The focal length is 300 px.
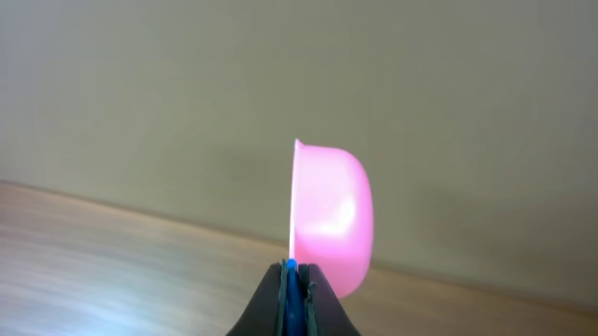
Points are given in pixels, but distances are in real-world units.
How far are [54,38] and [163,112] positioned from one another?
0.468 feet

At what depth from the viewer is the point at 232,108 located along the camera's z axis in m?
0.355

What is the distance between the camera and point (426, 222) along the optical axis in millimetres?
393

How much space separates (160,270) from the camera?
1.473ft

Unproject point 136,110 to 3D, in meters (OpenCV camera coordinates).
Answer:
(-0.210, -0.075, 0.397)

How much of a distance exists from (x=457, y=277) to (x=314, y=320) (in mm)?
447

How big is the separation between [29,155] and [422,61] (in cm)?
64.4

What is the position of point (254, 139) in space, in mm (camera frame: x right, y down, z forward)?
(-51, -35, 379)

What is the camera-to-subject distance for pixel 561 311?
1.273 feet

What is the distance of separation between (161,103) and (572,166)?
0.452m

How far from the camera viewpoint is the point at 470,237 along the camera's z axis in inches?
15.37

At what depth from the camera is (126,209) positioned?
537 millimetres

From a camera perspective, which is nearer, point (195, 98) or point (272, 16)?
point (272, 16)

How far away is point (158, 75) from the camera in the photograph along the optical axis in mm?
350

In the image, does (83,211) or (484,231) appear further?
(83,211)

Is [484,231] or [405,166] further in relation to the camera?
[484,231]

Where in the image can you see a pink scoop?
(333, 219)

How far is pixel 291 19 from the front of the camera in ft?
0.889
